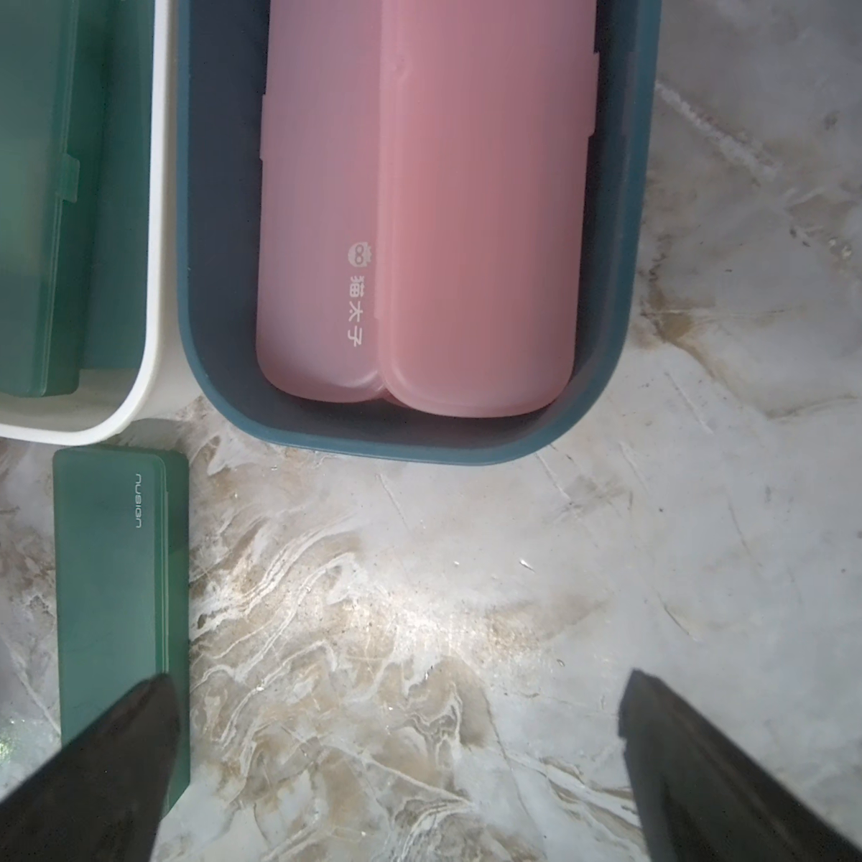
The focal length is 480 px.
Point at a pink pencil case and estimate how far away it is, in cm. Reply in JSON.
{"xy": [428, 103], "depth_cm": 16.8}
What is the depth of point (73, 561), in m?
0.269
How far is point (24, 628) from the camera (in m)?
0.320
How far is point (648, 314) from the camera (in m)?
0.208
